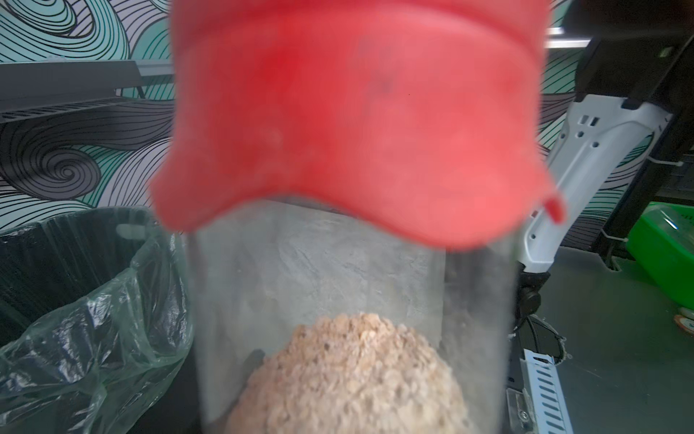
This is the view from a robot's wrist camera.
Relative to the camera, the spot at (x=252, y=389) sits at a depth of 7.8 cm.
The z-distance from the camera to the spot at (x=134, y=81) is 42.5 cm.
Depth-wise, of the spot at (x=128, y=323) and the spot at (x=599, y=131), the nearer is the spot at (x=128, y=323).
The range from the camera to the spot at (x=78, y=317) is 16.2 cm.
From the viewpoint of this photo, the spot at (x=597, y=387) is 34.2 cm away.
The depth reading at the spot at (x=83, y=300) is 16.8 cm.
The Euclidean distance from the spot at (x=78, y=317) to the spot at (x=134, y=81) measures 43.4 cm.
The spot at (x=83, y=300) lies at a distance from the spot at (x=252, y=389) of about 17.5 cm.
